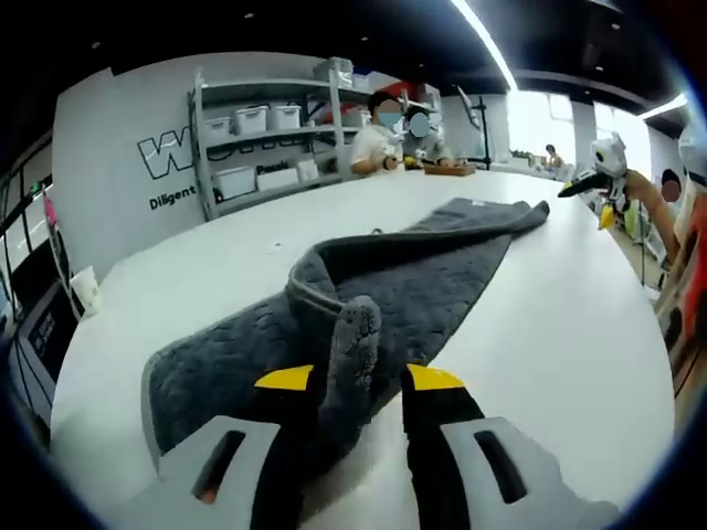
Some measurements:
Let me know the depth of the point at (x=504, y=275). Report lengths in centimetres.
23.7
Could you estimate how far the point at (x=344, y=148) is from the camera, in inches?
70.1
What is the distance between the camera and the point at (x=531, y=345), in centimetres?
14.1
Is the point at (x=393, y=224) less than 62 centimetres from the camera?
Yes.
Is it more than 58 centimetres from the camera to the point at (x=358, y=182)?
Yes.
